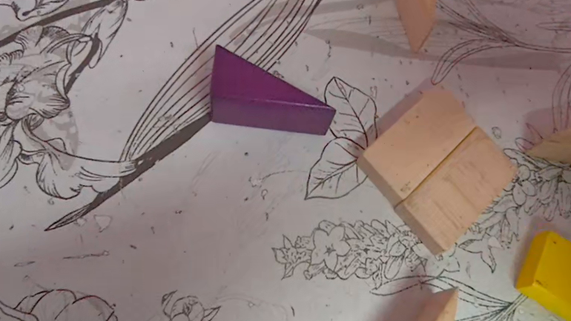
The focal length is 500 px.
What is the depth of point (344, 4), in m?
0.290
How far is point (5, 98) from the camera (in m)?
0.241
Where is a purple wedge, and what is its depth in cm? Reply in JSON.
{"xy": [262, 96], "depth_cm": 22.8}
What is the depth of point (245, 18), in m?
0.276
